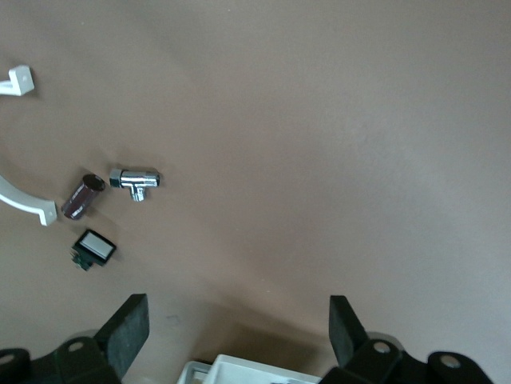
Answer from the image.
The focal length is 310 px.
does the gripper need to shift left to line up with the metal fitting at (137, 180)
Answer:
Yes
Operator here: in the gripper camera, should I jog up or down to aim at the metal fitting at (137, 180)?
Answer:
Direction: up.
